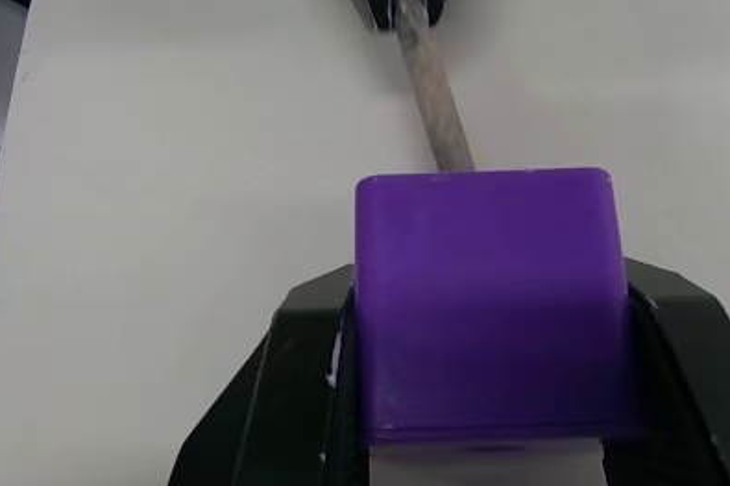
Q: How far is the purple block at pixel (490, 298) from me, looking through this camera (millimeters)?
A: 75
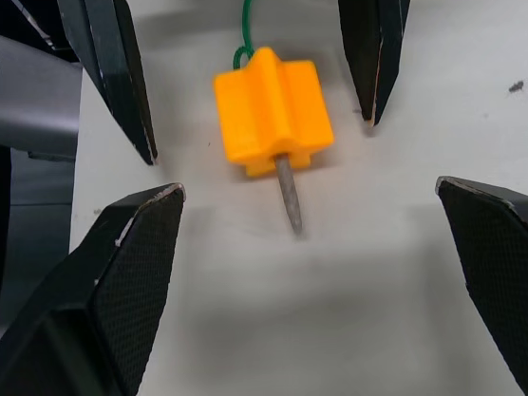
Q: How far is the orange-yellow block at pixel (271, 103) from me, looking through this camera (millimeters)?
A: 108
